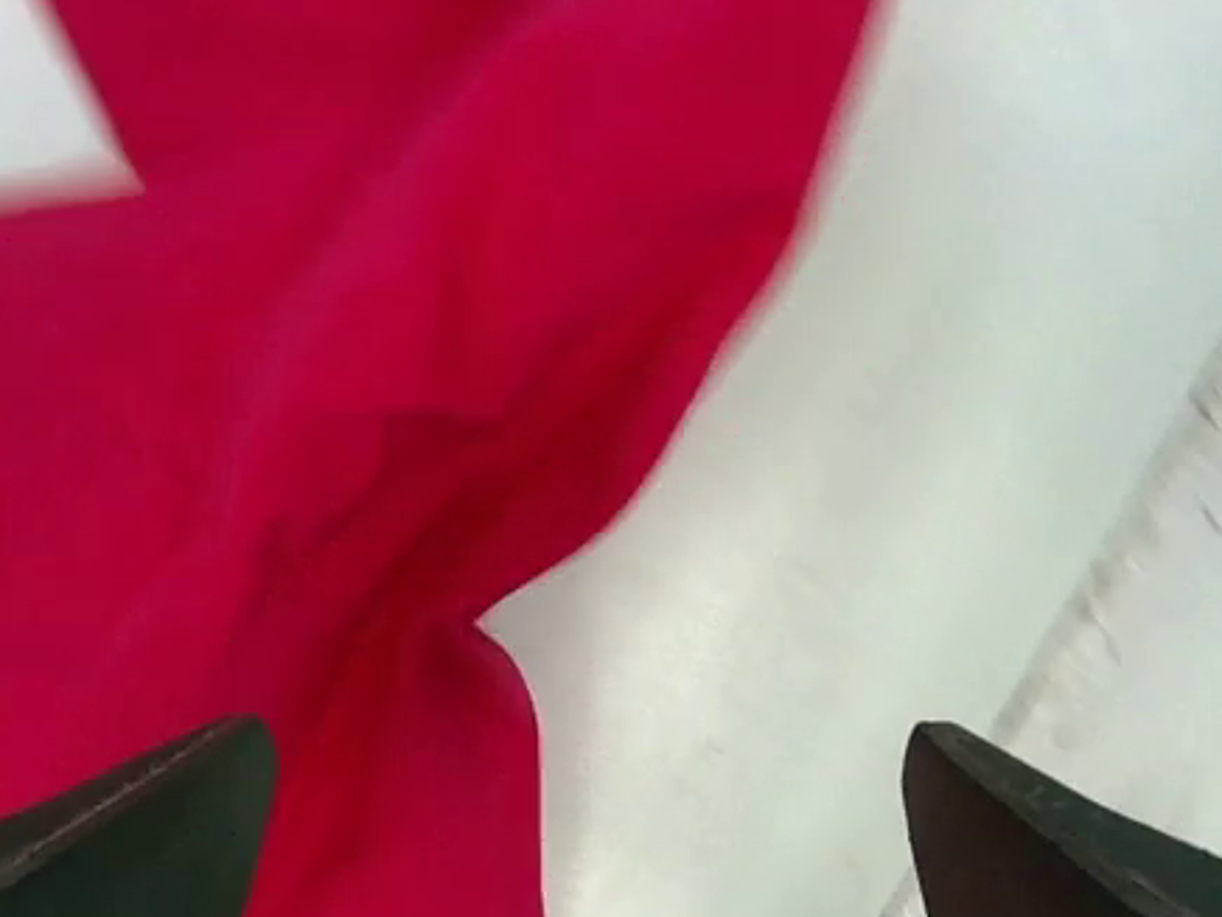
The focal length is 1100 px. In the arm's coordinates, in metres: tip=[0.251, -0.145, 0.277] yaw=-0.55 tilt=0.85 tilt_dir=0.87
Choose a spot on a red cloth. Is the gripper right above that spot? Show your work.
Red cloth: pixel (107, 475)
Spot straight below the gripper: (497, 630)
Gap right in the picture ≈ -0.123 m
Gap up in the picture ≈ 0.051 m
Picture right, in the arm's axes = (cos(yaw), sin(yaw)) = (cos(-0.55), sin(-0.55)) = (0.853, -0.523)
Picture up, in the arm's axes = (-sin(yaw), cos(yaw)) = (0.523, 0.853)
Move = gap right · picture right + gap up · picture up = -0.123 · (0.853, -0.523) + 0.051 · (0.523, 0.853) = (-0.078, 0.108) m
Target = tip + move = (0.251, -0.145) + (-0.078, 0.108) = (0.173, -0.037) m
Length of the move = √((-0.078)² + 0.108²) = 0.133 m
Lined up (within 0.02 m)? 0.133 ≥ 0.02, so no
